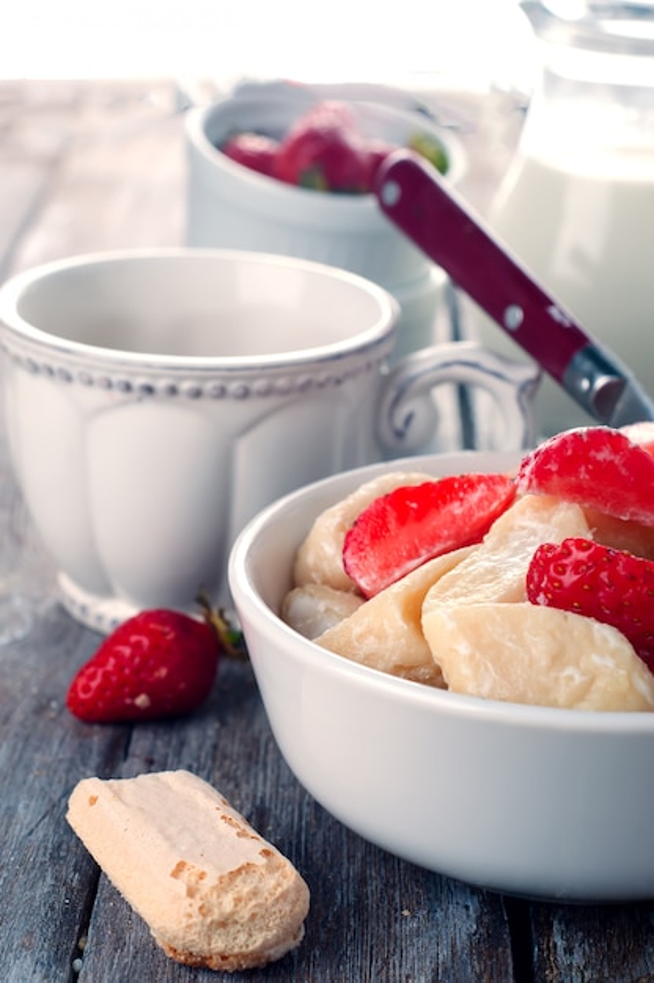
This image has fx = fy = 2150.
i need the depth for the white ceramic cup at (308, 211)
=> 66.2 centimeters.
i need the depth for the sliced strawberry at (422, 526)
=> 46.8 centimeters.
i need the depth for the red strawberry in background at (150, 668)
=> 49.7 centimeters.
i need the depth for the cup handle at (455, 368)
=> 56.5 centimeters.
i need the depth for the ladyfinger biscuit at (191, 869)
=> 42.1 centimeters.
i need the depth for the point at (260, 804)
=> 47.3 centimeters.
